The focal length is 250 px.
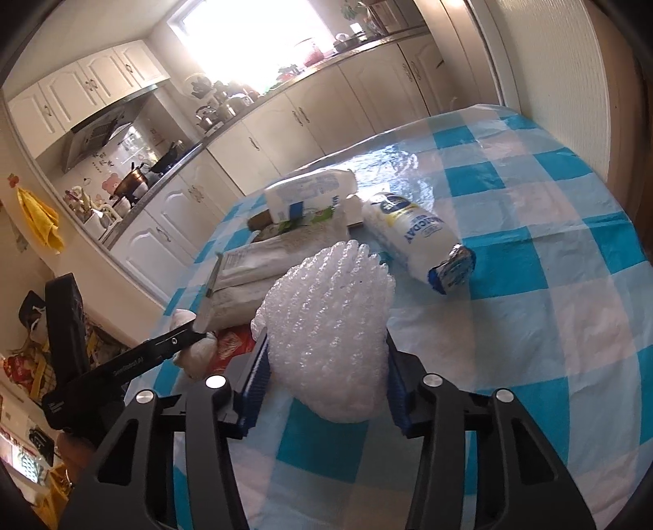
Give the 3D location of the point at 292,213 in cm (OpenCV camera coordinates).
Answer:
(-3.6, -5.6, 24.3)

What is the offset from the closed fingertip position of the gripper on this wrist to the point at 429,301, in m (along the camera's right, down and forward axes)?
(0.065, -0.016, 0.024)

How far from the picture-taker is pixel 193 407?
6.0 cm

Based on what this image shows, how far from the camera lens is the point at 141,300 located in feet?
3.066

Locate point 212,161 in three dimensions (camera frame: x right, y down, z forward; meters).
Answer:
(-0.958, -0.905, 1.797)

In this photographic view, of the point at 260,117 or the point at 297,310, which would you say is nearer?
the point at 297,310

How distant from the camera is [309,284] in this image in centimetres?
12.0

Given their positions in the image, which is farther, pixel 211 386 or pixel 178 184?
pixel 178 184

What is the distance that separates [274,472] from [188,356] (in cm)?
11.8

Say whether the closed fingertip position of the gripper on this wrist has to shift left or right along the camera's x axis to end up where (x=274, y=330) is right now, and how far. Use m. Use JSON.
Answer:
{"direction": "left", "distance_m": 0.025}

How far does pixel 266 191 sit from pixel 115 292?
3.547 ft

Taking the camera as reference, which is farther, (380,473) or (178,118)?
(178,118)

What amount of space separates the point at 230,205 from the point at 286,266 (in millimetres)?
1962

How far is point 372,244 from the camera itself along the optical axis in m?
0.216

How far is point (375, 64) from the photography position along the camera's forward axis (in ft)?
3.756

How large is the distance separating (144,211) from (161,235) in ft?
0.641

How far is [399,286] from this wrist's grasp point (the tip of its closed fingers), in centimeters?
7.1

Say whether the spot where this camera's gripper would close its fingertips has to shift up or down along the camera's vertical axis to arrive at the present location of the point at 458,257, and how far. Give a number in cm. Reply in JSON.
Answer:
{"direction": "up", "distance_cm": 4.3}

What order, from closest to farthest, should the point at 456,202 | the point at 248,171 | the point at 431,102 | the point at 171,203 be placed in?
the point at 456,202, the point at 431,102, the point at 171,203, the point at 248,171

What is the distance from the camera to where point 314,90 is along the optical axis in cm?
134.2

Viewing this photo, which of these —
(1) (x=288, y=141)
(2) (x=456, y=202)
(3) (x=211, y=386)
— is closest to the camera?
(3) (x=211, y=386)

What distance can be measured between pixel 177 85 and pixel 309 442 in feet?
9.165

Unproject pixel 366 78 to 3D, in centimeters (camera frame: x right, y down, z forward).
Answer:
(24.1, -120.6, 123.3)

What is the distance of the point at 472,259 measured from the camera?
12.9 centimetres

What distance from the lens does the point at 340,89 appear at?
131.6 centimetres

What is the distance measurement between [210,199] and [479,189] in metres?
1.932

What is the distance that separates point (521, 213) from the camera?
153 millimetres
